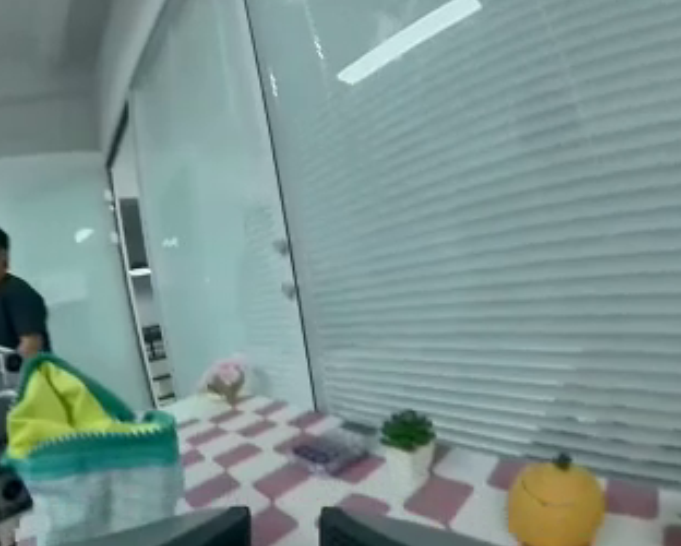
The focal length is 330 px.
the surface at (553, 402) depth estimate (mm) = 383
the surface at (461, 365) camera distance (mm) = 475
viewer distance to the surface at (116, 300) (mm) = 1882
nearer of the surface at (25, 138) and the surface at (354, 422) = surface at (354, 422)
